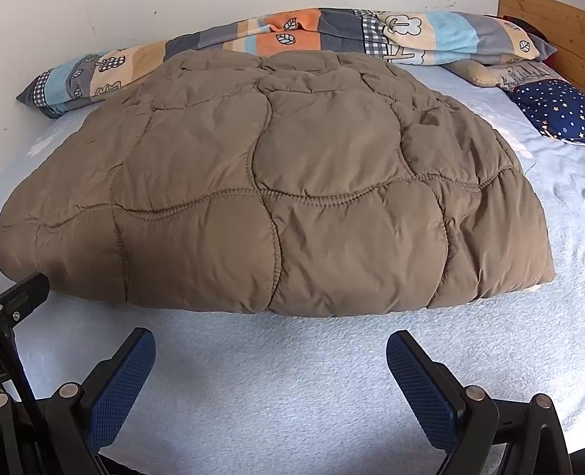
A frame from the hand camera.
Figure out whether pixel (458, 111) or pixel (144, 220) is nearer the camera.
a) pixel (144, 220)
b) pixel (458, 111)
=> a) pixel (144, 220)
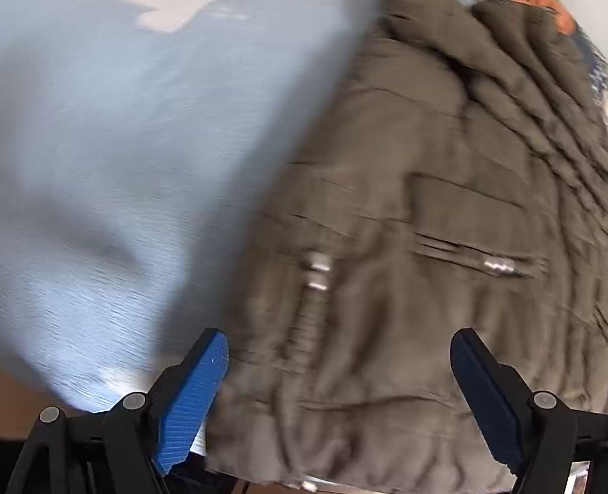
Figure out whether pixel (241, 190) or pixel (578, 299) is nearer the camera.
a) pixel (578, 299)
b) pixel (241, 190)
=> b) pixel (241, 190)
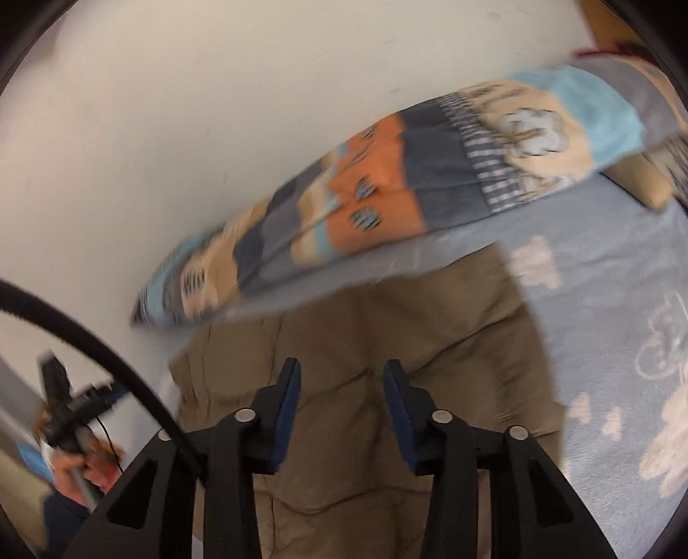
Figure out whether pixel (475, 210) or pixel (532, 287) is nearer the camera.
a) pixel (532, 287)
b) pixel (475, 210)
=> a) pixel (532, 287)
